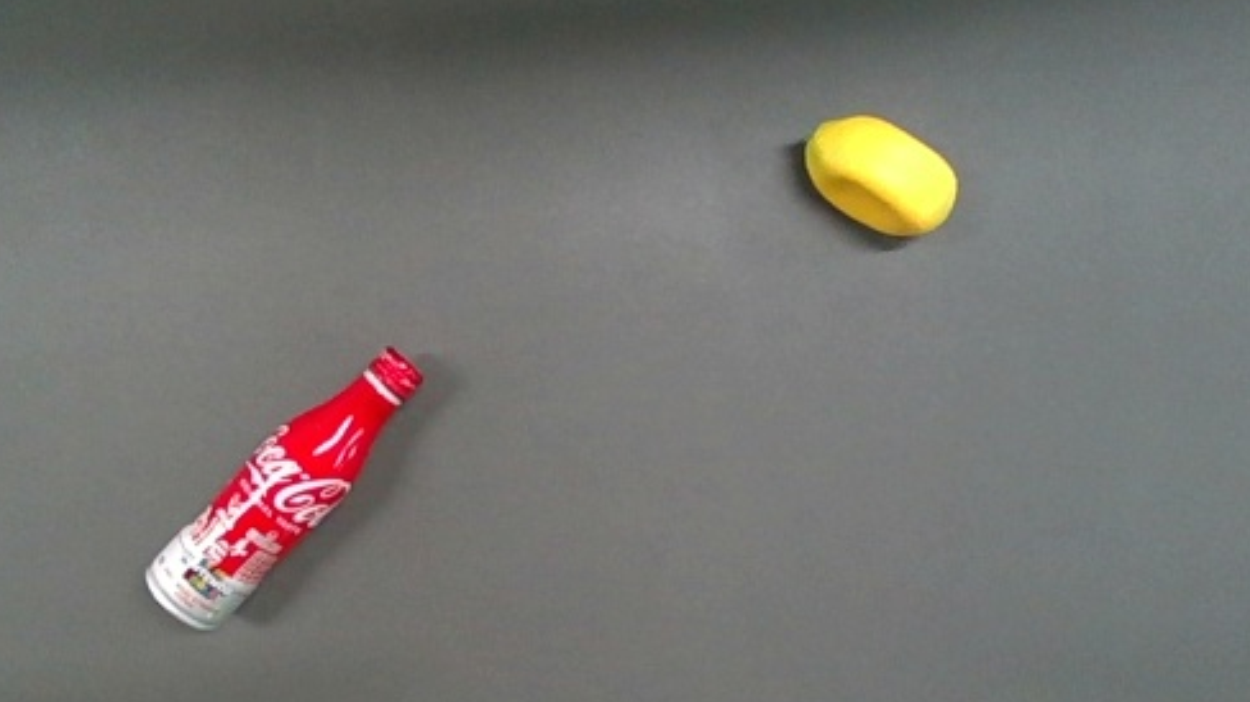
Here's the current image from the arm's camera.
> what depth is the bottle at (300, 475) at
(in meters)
0.530 meters
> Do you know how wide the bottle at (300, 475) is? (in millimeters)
51 millimeters
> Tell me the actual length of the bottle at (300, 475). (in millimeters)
191 millimeters
